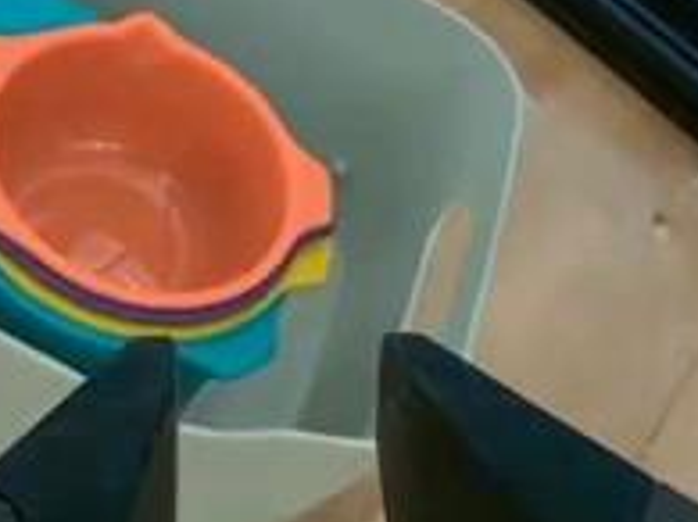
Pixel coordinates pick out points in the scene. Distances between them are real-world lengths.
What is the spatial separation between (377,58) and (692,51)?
0.212 meters

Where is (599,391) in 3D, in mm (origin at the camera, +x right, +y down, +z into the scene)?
(73, 39, 369)

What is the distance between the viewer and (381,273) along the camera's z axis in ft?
1.053

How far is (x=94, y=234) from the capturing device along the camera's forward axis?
258mm

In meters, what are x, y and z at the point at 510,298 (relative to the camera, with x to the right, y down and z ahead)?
(0.048, 0.011, 0.375)

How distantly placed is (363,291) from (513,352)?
2.42 inches

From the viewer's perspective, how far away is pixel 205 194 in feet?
0.889

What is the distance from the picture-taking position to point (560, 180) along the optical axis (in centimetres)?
42.1

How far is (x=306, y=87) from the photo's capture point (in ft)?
1.079

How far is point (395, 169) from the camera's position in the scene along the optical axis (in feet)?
1.080

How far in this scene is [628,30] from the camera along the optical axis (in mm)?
470

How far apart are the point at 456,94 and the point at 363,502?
0.108m

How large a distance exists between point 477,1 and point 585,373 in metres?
0.167

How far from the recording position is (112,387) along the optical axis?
92 mm

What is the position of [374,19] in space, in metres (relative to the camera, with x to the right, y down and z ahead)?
(0.006, -0.064, 0.310)

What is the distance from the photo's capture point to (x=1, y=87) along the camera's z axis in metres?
0.235

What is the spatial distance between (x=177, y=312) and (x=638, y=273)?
0.733ft

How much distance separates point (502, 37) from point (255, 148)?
8.63 inches
